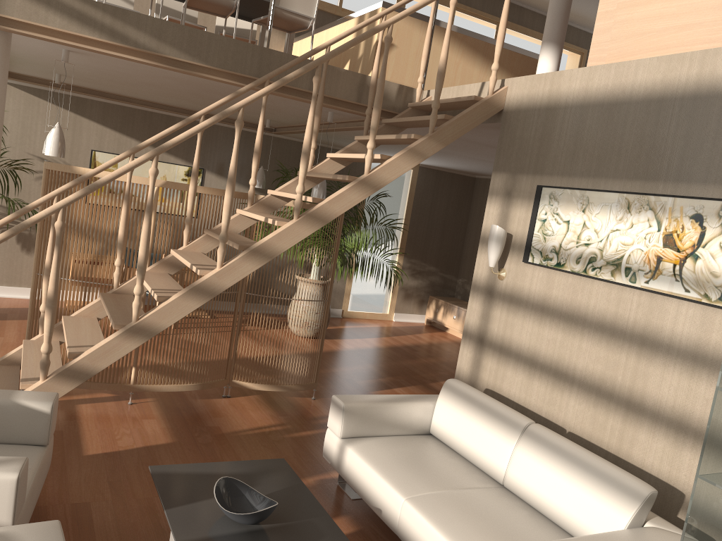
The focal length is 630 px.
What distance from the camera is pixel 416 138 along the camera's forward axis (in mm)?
4070

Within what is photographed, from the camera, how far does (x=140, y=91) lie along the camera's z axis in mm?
6529

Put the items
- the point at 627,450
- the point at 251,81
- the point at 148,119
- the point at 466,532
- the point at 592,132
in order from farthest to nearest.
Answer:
the point at 148,119 > the point at 251,81 > the point at 592,132 > the point at 627,450 > the point at 466,532

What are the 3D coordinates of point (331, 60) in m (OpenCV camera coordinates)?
(-0.32, -2.31, 6.89)

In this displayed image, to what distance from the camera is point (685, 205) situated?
3000mm

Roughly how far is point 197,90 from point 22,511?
4.24 m

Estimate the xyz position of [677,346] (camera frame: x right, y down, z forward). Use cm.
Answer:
(151, 36, 299)

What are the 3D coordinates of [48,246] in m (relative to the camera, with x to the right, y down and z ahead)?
(-2.00, -0.15, 3.99)

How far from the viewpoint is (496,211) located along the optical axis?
4236mm

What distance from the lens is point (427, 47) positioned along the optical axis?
4.97 meters

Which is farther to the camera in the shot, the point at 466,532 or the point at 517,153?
the point at 517,153

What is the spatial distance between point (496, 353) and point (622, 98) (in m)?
1.73

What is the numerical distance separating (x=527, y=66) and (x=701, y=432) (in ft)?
16.4

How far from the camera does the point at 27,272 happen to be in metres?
7.18

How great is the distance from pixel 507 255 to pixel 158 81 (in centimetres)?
351

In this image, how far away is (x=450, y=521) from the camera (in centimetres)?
276

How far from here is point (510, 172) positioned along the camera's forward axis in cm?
414

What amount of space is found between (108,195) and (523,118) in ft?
9.33

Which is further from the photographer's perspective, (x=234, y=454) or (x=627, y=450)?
(x=234, y=454)

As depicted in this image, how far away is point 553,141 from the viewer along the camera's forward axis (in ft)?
12.5

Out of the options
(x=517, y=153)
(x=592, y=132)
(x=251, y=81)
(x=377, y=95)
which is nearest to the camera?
(x=592, y=132)

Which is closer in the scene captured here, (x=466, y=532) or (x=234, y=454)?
(x=466, y=532)

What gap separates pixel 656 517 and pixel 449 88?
333 cm
